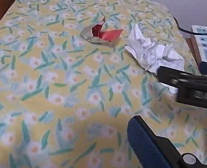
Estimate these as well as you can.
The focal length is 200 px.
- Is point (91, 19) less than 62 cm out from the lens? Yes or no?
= yes
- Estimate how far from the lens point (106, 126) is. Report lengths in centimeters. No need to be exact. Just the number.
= 23
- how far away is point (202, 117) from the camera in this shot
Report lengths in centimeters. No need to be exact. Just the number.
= 28
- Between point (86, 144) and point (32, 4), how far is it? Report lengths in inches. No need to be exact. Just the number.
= 12
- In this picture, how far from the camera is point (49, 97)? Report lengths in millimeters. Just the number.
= 232
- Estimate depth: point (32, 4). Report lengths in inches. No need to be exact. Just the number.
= 14
